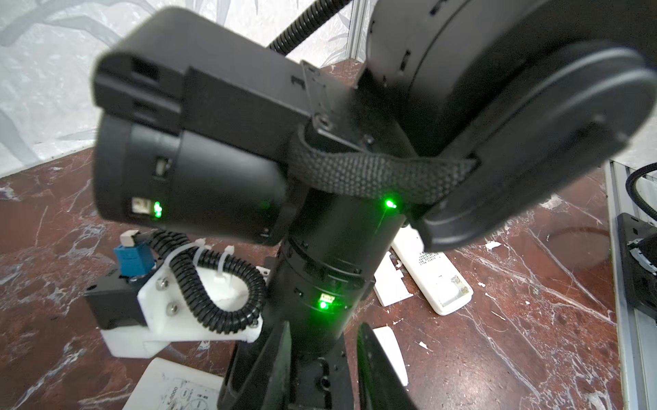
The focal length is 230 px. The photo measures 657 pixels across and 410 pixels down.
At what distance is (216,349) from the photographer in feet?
0.718

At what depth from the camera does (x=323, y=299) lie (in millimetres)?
115

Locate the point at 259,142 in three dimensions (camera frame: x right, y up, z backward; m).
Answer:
(-0.021, 0.018, -0.071)

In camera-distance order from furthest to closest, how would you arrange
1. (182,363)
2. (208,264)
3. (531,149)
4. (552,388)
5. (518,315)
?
(518,315)
(552,388)
(182,363)
(208,264)
(531,149)

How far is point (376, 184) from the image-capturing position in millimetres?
69

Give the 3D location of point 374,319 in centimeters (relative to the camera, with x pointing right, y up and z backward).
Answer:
(5.1, -11.8, -25.2)

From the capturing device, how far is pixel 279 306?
0.124 m

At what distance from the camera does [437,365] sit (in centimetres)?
23.2

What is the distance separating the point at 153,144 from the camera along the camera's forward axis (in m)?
0.063

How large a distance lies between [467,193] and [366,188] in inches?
1.07

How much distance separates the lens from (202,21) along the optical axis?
72 millimetres

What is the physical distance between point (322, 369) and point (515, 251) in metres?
0.383

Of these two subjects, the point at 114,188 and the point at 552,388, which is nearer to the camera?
the point at 114,188

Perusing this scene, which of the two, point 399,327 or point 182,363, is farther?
point 399,327

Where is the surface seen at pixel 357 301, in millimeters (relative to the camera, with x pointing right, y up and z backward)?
(16, -50, -125)

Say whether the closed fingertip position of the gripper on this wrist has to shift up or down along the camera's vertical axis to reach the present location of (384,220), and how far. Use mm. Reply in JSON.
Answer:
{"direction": "up", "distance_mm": 44}

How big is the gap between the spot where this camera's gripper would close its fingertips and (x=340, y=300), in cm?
2.5

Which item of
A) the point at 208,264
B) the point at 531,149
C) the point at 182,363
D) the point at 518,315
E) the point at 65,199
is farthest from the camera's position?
the point at 65,199

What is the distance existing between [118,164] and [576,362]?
0.414 m

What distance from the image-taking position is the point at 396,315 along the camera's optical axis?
258 millimetres

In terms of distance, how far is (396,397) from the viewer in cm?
5.7

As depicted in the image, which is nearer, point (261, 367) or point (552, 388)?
point (261, 367)

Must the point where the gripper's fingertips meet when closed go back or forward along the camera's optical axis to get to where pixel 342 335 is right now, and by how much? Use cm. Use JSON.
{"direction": "forward", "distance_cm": 5.5}

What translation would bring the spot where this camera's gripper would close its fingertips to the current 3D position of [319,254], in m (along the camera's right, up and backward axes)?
(-0.003, 0.029, -0.015)

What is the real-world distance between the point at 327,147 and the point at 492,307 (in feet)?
1.040

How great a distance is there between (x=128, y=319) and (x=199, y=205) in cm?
10.5

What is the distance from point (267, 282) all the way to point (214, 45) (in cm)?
11.1
